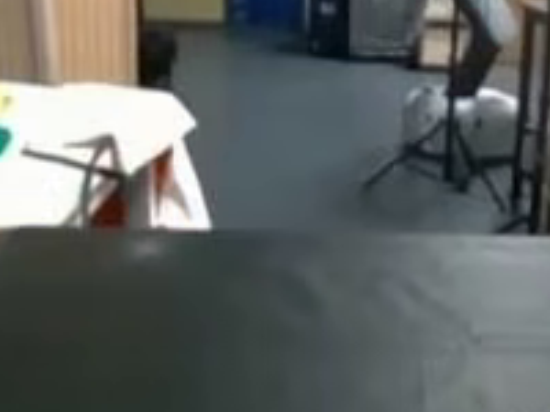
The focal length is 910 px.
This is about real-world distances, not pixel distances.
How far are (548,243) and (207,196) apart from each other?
282.2 cm

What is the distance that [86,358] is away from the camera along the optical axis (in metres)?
0.544

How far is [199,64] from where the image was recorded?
6165 millimetres

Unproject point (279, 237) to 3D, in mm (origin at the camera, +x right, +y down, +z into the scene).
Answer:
(5, 26, 724)

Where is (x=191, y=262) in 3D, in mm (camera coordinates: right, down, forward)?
(-60, 43, 681)

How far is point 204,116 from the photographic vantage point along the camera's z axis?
4.721 metres

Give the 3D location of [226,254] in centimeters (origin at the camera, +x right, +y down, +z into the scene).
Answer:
(-3.5, 3.7, 69.6)

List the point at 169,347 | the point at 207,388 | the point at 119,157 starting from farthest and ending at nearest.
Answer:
the point at 119,157
the point at 169,347
the point at 207,388

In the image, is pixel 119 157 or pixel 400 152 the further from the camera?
pixel 400 152

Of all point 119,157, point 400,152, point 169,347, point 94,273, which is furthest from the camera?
point 400,152

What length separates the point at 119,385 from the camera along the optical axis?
1.676ft

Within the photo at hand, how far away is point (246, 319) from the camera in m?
0.587

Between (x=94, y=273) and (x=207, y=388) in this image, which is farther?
(x=94, y=273)

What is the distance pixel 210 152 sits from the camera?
4.089 metres

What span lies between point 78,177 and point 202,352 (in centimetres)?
42.0

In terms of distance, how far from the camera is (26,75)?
225.4 cm

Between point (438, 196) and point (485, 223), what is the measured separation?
1.159ft

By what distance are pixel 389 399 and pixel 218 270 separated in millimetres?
216

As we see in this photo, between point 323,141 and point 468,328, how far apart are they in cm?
370.9

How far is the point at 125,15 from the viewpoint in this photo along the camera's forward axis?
2686mm

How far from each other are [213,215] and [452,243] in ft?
8.508

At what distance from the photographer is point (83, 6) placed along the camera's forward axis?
96.51 inches

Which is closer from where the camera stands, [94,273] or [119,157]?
[94,273]
